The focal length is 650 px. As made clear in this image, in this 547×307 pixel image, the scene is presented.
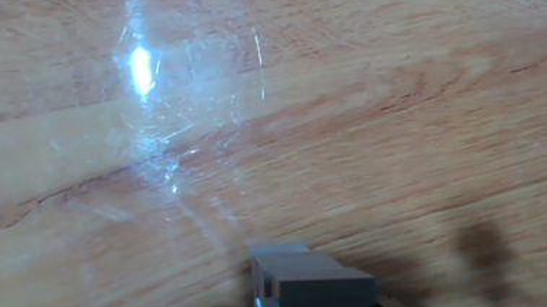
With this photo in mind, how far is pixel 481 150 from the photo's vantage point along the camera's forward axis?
368 mm

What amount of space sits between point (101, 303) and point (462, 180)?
20.7cm

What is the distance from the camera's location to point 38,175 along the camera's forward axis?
1.117 feet

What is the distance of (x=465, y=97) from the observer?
1.204ft

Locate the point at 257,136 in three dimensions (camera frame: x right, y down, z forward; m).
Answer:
(-0.009, -0.009, 0.354)

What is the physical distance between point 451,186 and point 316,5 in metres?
0.123

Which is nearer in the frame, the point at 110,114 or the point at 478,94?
the point at 110,114

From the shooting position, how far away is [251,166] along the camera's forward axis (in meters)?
0.353

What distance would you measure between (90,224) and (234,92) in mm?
105

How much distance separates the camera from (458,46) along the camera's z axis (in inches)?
14.43

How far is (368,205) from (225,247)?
81 mm

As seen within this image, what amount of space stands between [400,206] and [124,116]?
0.158 metres

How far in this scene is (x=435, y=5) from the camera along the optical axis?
0.365m

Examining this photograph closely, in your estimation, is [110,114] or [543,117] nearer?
[110,114]

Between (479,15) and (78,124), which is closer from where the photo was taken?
(78,124)

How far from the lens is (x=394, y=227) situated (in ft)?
1.188

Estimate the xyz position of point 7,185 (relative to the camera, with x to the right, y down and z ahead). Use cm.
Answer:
(-14.2, 1.7, 33.9)

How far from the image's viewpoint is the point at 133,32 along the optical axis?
34.6 cm

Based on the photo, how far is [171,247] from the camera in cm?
34.8

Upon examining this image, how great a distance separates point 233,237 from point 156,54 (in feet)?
0.352

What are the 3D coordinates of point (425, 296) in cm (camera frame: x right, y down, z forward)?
(8.2, 7.8, 36.4)
